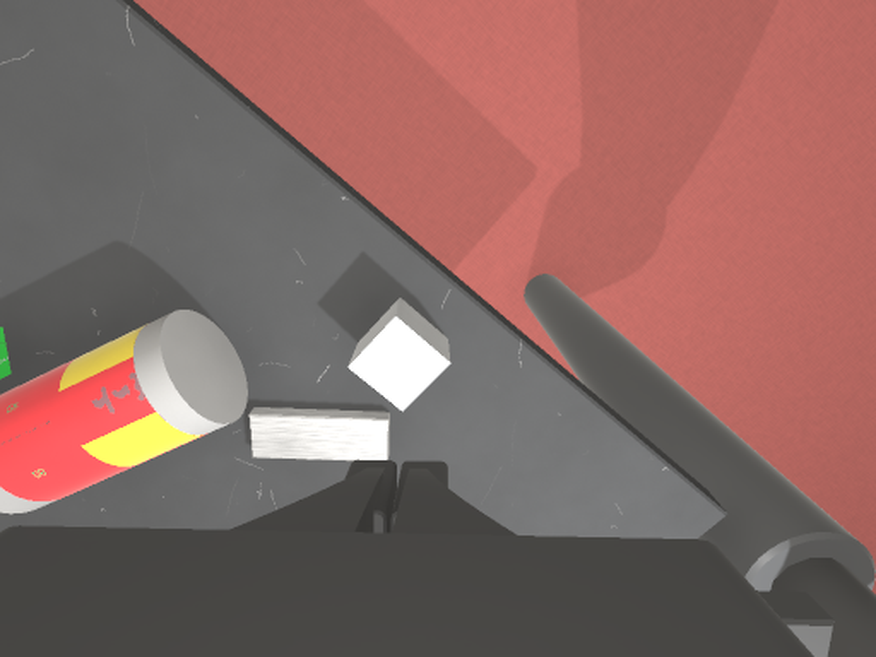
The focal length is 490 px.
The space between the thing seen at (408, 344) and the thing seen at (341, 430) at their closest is 0.022 m.
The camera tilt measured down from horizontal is 72 deg.
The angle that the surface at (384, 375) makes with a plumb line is 90 deg.
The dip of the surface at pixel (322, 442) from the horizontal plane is 0 deg.
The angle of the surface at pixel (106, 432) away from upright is 85 deg.
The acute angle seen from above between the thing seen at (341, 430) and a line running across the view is 3 deg.
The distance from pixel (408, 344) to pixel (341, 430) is 0.082 m.
